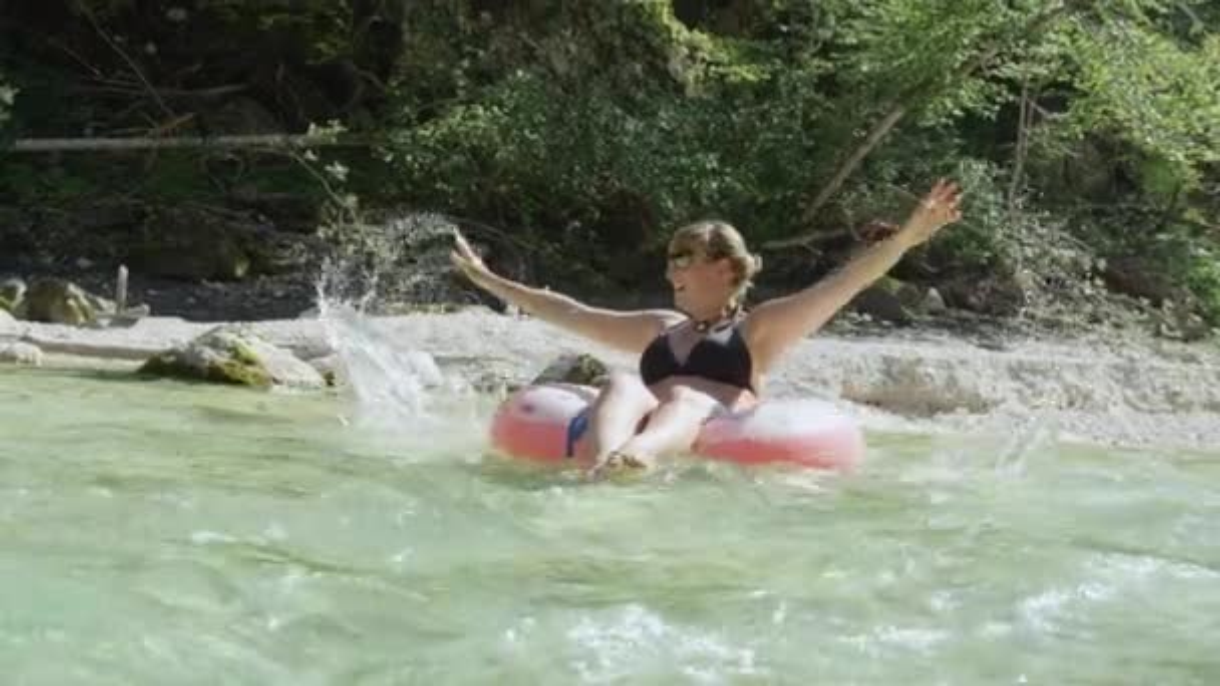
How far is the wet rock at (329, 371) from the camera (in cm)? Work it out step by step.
Endpoints: (320, 356), (343, 385)
Physical size ≈ 20.4 cm
Size in the image = √((343 - 320)² + (385 - 356)²) = 37 px
Focal length ≈ 1650 px
Depth = focal length × physical size / size in the image = 1650 × 20.4 / 37 = 909.7 cm
